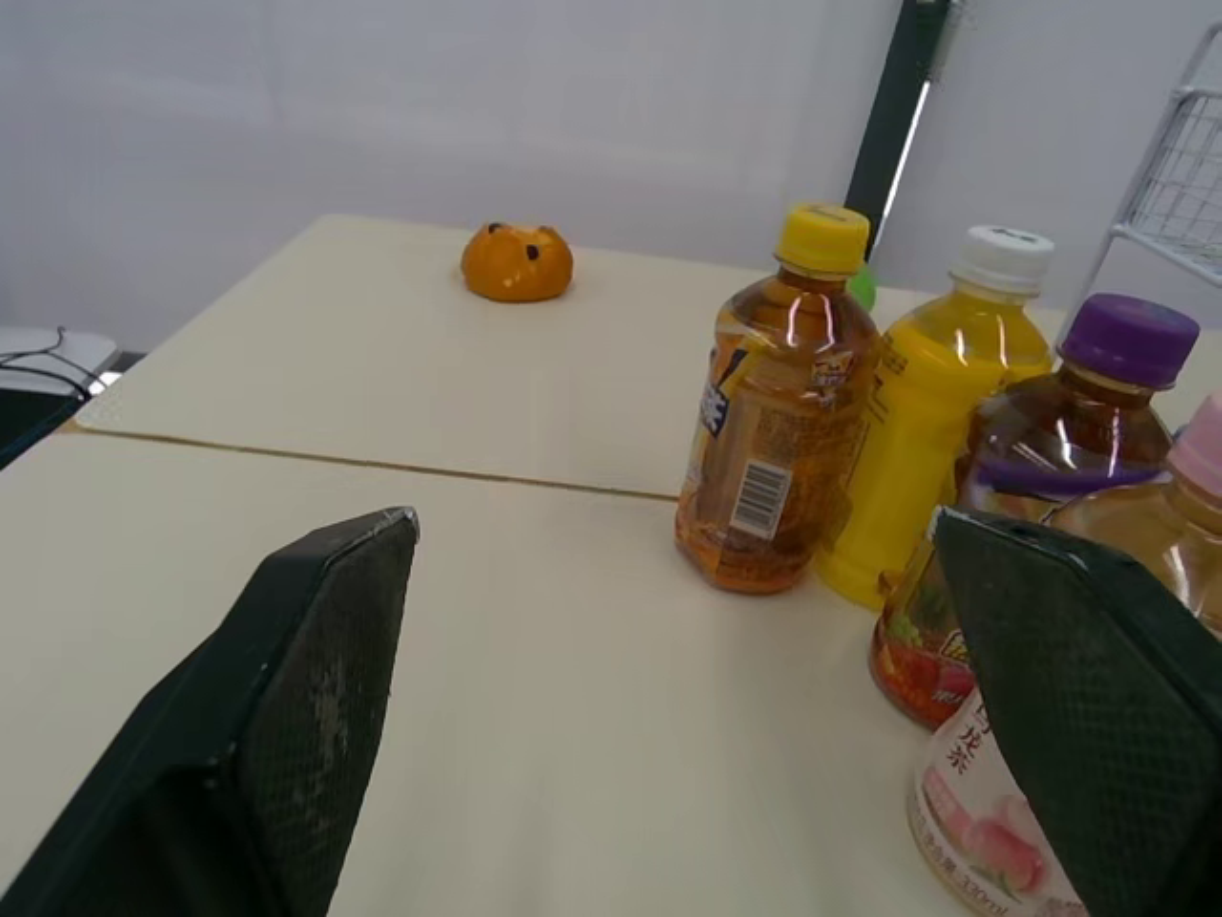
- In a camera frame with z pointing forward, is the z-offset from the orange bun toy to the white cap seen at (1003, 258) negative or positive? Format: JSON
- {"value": "negative"}
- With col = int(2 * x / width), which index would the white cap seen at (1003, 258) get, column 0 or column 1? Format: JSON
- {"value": "column 1"}
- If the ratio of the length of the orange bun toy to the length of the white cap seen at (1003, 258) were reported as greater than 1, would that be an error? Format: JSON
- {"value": "no"}
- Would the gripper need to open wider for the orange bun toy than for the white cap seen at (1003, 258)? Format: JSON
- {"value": "yes"}
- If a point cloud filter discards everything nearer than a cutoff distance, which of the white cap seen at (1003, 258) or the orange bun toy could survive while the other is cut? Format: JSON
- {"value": "the orange bun toy"}
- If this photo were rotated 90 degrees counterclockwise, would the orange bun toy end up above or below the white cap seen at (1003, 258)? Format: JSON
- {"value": "below"}
